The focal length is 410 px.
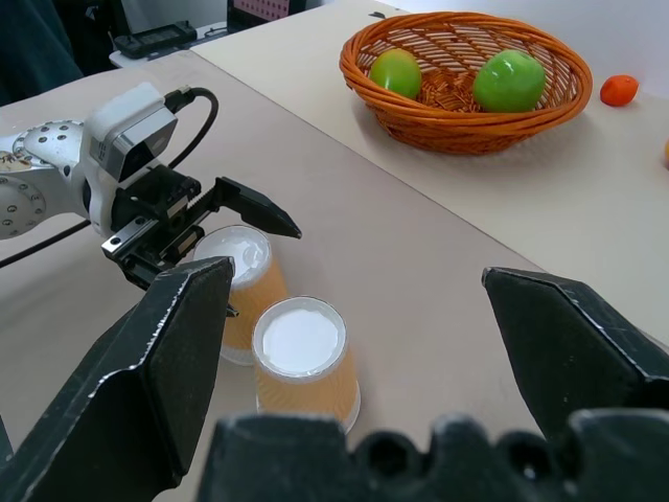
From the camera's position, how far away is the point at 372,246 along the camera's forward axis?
0.37 meters

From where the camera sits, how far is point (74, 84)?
0.58m

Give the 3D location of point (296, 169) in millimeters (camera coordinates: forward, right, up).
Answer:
(449, -41, 84)

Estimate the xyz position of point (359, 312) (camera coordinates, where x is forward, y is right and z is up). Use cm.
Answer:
(32.5, 1.9, -5.0)

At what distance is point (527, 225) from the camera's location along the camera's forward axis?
0.39 m

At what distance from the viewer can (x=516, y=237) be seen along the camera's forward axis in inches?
15.02

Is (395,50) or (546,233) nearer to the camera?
(546,233)

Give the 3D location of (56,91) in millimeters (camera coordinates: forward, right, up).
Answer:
(569, -388, 218)

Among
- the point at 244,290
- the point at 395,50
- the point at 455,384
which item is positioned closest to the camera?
the point at 244,290

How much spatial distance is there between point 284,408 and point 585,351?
7.64 inches

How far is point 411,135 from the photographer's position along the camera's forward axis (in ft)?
1.50

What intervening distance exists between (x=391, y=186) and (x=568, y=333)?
1.207 ft

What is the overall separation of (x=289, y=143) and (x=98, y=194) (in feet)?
0.87

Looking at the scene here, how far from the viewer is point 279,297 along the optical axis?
27.5 cm

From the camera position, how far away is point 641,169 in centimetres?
44.7

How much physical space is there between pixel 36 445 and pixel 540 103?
1.831 feet

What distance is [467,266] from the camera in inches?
14.13

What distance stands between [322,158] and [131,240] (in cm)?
26.4

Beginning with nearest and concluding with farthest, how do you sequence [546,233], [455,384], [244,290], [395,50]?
[244,290], [455,384], [546,233], [395,50]

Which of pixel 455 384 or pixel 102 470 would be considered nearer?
pixel 102 470

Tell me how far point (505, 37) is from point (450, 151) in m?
0.22

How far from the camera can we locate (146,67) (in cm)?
62.4
